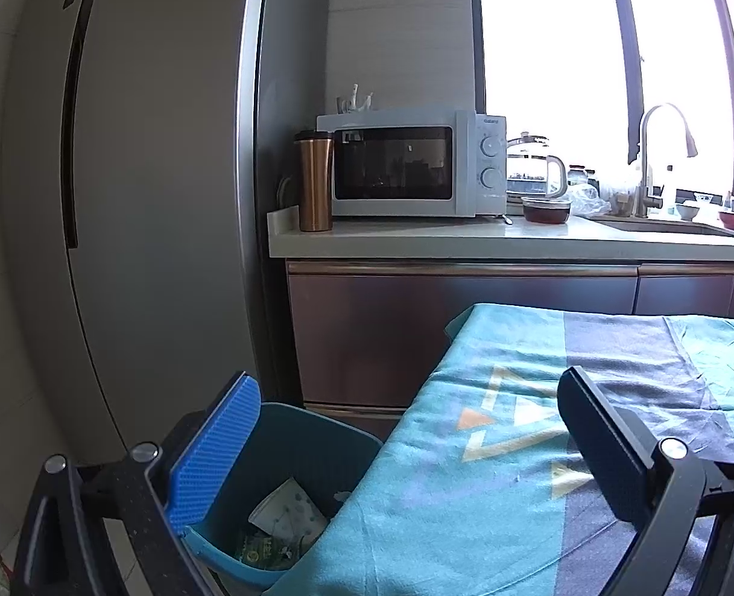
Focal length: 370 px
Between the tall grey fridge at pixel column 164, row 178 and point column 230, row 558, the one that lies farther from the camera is the tall grey fridge at pixel column 164, row 178.
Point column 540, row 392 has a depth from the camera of 312 millimeters.
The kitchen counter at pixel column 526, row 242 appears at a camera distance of 629 millimeters.
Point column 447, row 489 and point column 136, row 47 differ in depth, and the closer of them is point column 447, row 489.
